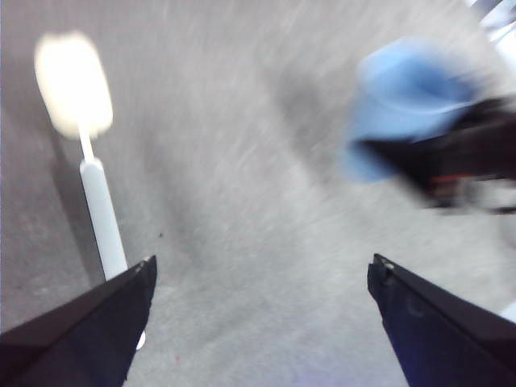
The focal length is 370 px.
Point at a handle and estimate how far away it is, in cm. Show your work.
Location: (110, 246)
Edges: (91, 221), (114, 215)
Apparent span = sqrt((114 - 91)^2 + (221 - 215)^2) = 24 px
Physical span: about 2.0 cm
Depth = focal length * physical span / apparent span = 370 * 2.0 / 24 = 30.8 cm
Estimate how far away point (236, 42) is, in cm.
50.1
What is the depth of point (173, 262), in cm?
34.8
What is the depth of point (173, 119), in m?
0.41
